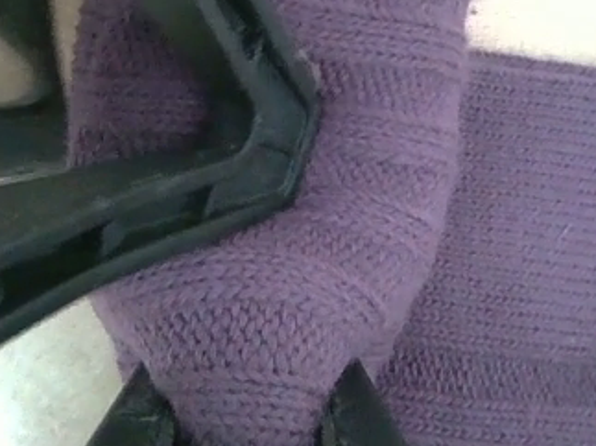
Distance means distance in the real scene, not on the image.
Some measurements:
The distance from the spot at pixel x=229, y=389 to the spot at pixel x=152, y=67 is 4.0cm.
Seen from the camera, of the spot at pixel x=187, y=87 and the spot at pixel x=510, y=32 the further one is the spot at pixel x=510, y=32.
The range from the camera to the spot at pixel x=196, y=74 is 8.7cm.
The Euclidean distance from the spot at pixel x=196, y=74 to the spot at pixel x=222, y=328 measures 3.0cm.
